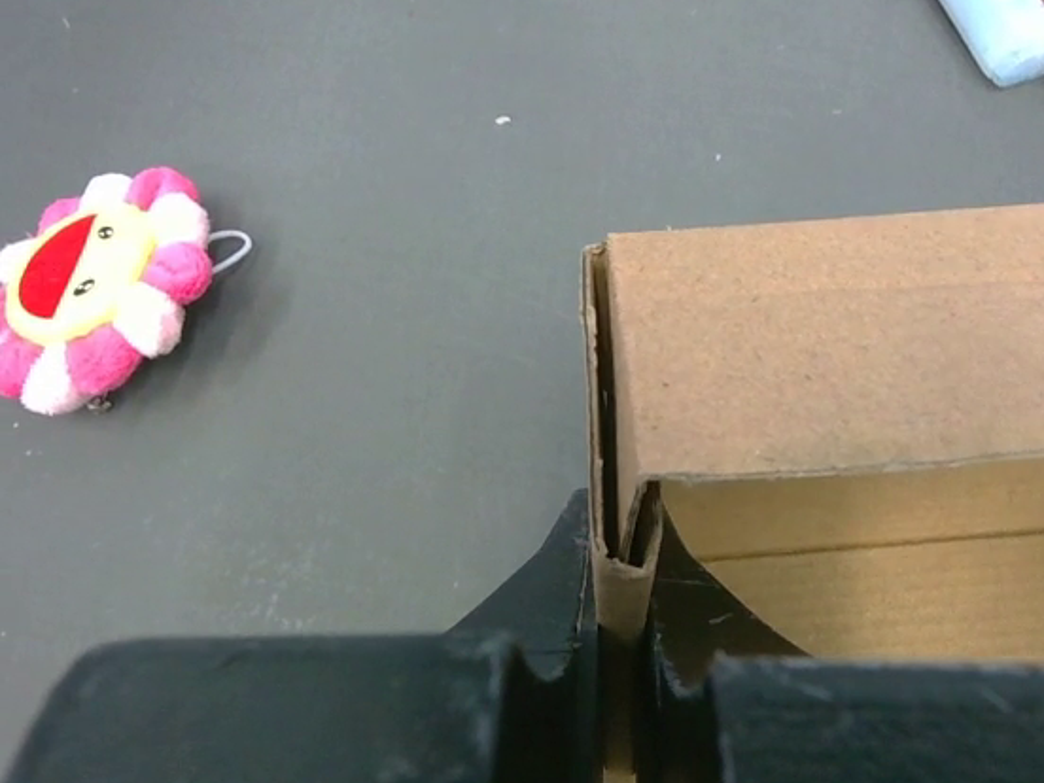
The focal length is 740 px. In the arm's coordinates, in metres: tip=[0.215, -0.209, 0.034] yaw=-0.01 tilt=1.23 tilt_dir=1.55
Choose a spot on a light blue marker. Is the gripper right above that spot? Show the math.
Light blue marker: at (1014, 40)
Where the gripper would land: (619, 510)
Offset right in the picture ~ 0.113 m
Offset up in the picture ~ 0.139 m
Picture right, in the arm's axes = (cos(yaw), sin(yaw)) = (cos(-0.01), sin(-0.01)) = (1.000, -0.010)
Picture up, in the arm's axes = (-sin(yaw), cos(yaw)) = (0.010, 1.000)
Move = offset right * picture right + offset up * picture up = 0.113 * (1.000, -0.010) + 0.139 * (0.010, 1.000) = (0.114, 0.138) m
Goal = tip + move = (0.215, -0.209) + (0.114, 0.138) = (0.329, -0.071) m
Length of the move = sqrt(0.114**2 + 0.138**2) = 0.179 m
Lined up (within 0.02 m)? 0.179 >= 0.02, so no
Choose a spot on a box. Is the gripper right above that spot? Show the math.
Box: at (922, 428)
Where the gripper would land: (619, 510)
Offset right in the picture ~ 0.030 m
Offset up in the picture ~ -0.009 m, after correcting for the viewing angle (in raw pixels, the point is above the landing spot)
Picture right, in the arm's axes = (cos(yaw), sin(yaw)) = (cos(-0.01), sin(-0.01)) = (1.000, -0.010)
Picture up, in the arm's axes = (-sin(yaw), cos(yaw)) = (0.010, 1.000)
Move = offset right * picture right + offset up * picture up = 0.030 * (1.000, -0.010) + (-0.009) * (0.010, 1.000) = (0.030, -0.009) m
Goal = tip + move = (0.215, -0.209) + (0.030, -0.009) = (0.245, -0.218) m
Length of the move = sqrt(0.030**2 + (-0.009)**2) = 0.031 m
Lined up (within 0.02 m)? 0.031 >= 0.02, so no
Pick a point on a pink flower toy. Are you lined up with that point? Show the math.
Pink flower toy: at (99, 290)
Where the gripper would land: (619, 510)
Offset right in the picture ~ -0.121 m
Offset up in the picture ~ 0.052 m
Picture right, in the arm's axes = (cos(yaw), sin(yaw)) = (cos(-0.01), sin(-0.01)) = (1.000, -0.010)
Picture up, in the arm's axes = (-sin(yaw), cos(yaw)) = (0.010, 1.000)
Move = offset right * picture right + offset up * picture up = -0.121 * (1.000, -0.010) + 0.052 * (0.010, 1.000) = (-0.120, 0.053) m
Goal = tip + move = (0.215, -0.209) + (-0.120, 0.053) = (0.095, -0.156) m
Length of the move = sqrt((-0.120)**2 + 0.053**2) = 0.131 m
Lined up (within 0.02 m)? 0.131 >= 0.02, so no
